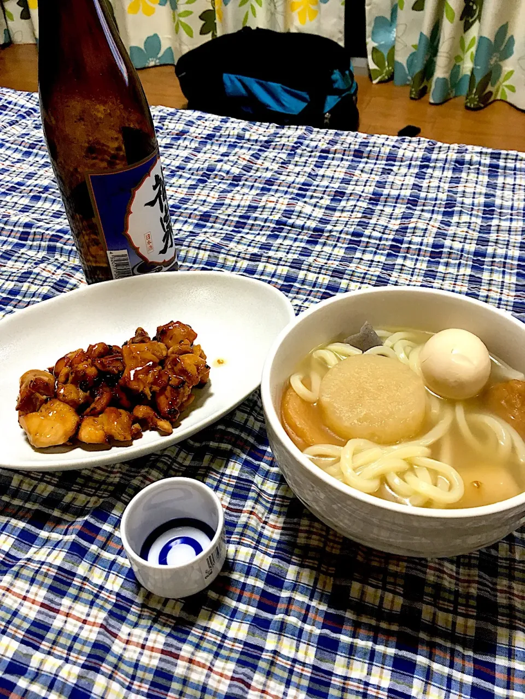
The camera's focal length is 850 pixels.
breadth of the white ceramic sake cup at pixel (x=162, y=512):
2.4 inches
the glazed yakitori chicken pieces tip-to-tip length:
5.3 inches
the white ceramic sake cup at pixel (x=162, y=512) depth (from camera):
20.7 inches
